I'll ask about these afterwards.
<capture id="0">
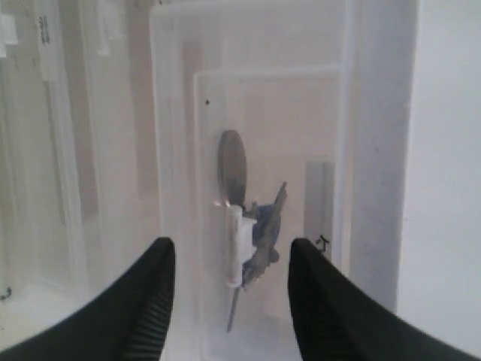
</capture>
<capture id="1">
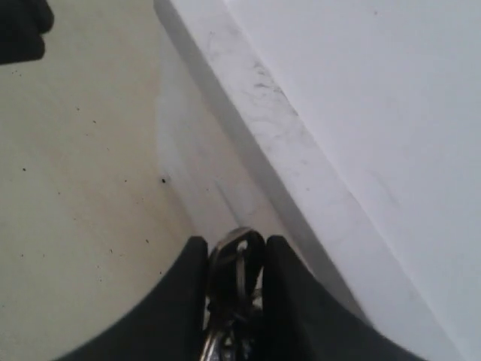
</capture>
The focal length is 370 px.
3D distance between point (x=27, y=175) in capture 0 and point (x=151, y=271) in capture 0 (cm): 17.1
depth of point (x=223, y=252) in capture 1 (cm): 10.3
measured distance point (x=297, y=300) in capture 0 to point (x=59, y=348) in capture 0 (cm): 6.5
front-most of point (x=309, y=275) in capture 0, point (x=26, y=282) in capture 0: point (x=309, y=275) in capture 0
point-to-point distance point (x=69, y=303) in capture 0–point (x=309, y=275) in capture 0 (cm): 20.3
